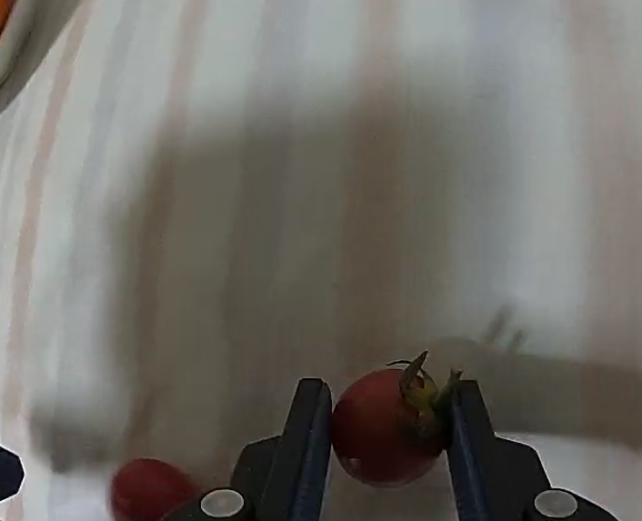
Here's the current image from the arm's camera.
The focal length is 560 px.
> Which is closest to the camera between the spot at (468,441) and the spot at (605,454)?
The spot at (468,441).
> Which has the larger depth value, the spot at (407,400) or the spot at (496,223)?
The spot at (496,223).
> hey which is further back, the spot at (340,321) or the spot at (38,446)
The spot at (38,446).
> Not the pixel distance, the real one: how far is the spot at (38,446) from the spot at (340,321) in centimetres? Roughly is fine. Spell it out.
Fifteen centimetres.
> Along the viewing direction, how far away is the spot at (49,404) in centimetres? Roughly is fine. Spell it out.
Twenty-one centimetres.
